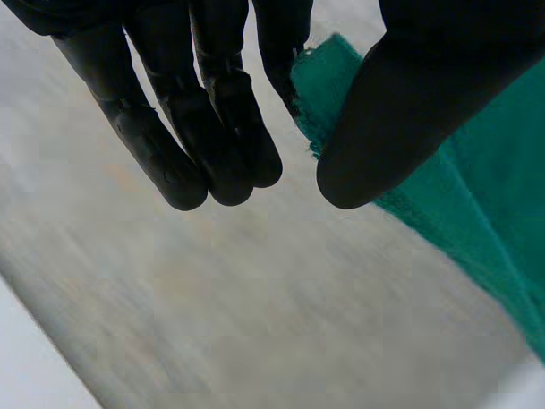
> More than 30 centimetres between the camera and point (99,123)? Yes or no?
yes
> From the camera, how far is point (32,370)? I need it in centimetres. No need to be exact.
51 centimetres
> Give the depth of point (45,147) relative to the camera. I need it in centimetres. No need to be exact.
58 centimetres
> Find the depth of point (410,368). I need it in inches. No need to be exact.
19 inches
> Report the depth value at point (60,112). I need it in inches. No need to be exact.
23 inches
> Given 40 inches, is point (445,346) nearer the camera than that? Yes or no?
yes
